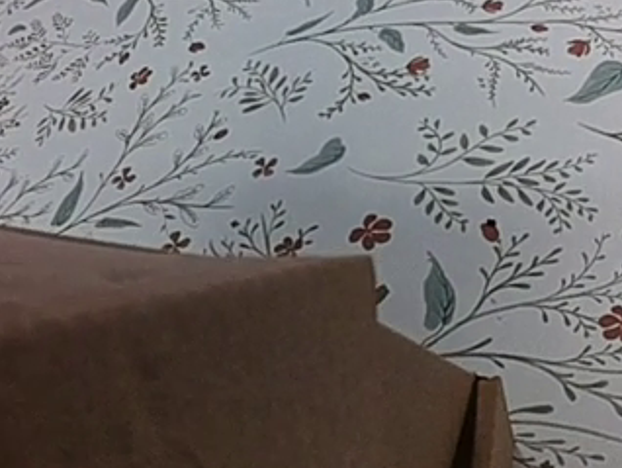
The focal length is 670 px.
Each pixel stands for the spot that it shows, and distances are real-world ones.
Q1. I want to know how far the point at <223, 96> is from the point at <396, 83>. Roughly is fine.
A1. 4 in

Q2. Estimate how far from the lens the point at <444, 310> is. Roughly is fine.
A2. 9 in

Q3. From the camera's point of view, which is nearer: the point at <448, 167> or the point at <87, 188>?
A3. the point at <448, 167>

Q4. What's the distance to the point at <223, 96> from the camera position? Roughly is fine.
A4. 14 in

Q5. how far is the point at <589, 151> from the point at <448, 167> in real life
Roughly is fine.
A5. 2 in

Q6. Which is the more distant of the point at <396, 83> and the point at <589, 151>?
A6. the point at <396, 83>

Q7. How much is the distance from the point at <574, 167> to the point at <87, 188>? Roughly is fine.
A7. 10 in

